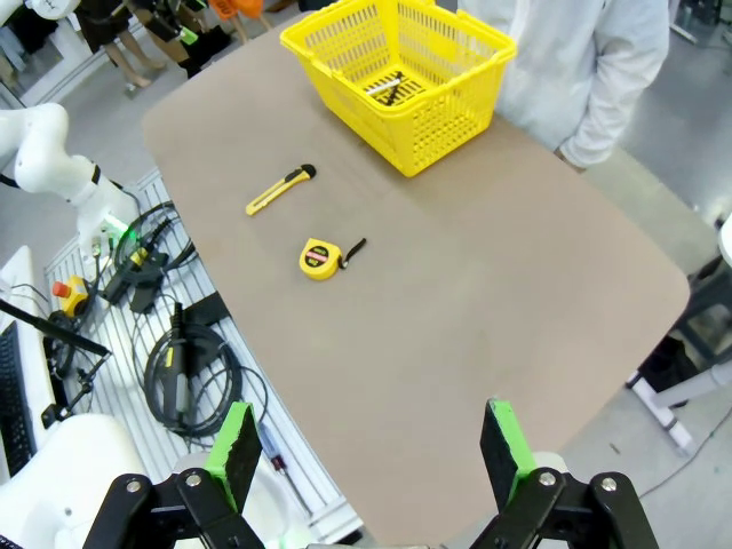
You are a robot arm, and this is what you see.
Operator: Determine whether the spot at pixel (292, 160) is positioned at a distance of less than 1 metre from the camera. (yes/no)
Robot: Yes.
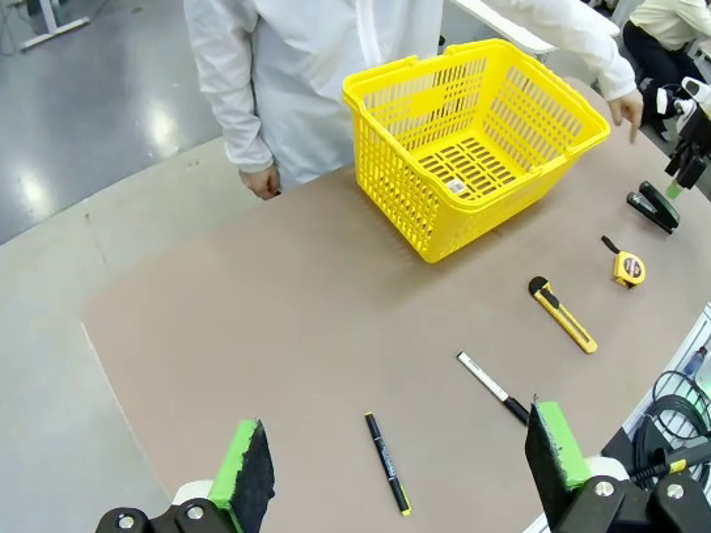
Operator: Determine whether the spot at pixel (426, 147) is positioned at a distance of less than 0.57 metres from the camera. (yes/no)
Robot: No.
